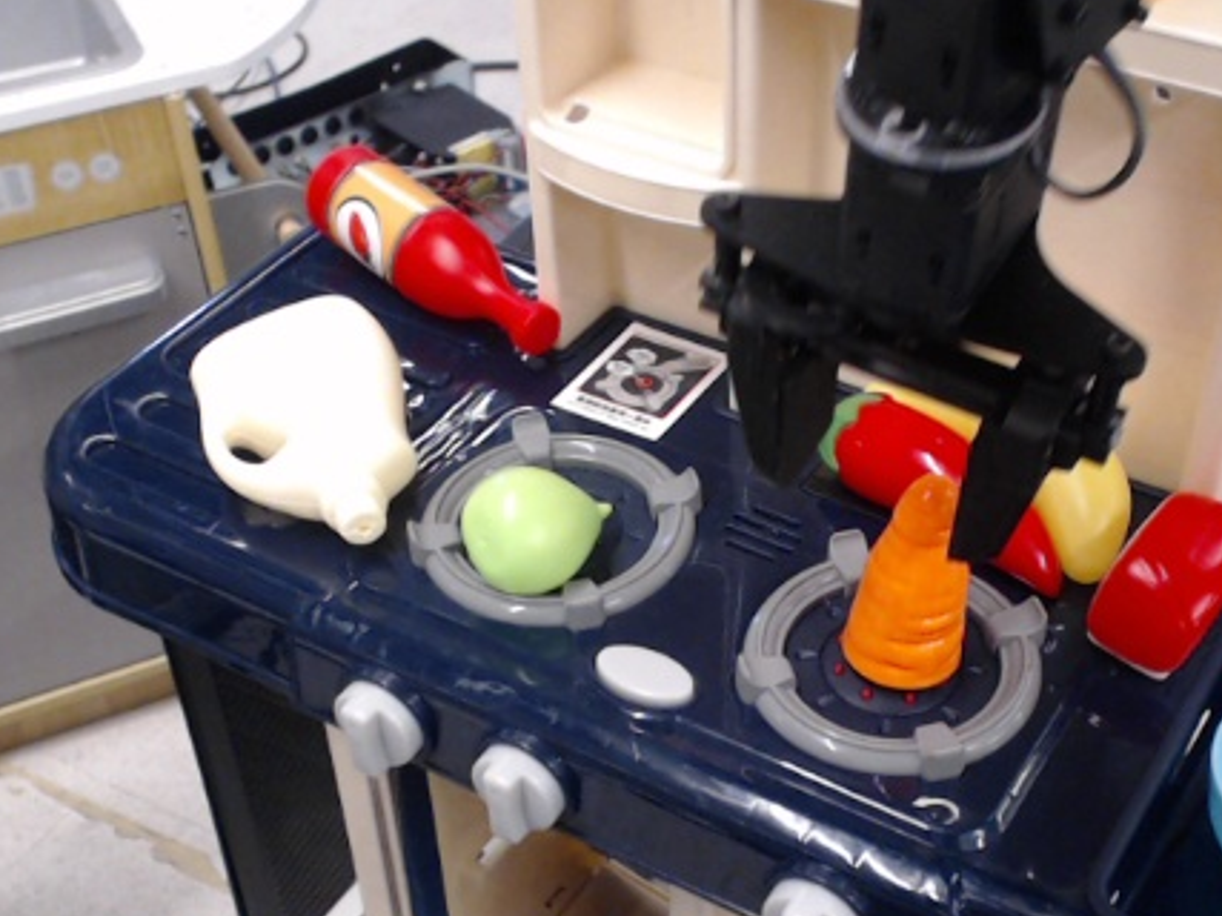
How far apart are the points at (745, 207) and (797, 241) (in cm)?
1.6
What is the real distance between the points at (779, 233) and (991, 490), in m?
0.072
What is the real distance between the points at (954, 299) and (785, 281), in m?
0.046
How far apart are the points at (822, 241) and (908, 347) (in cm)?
3.0
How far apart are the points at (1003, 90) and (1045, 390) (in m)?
0.068
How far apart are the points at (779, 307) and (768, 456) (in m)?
0.042
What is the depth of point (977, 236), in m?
0.342
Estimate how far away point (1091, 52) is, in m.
0.322
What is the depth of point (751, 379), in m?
0.395
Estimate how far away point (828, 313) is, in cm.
38.7
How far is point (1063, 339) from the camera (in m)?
0.357
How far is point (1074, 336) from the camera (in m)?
0.357
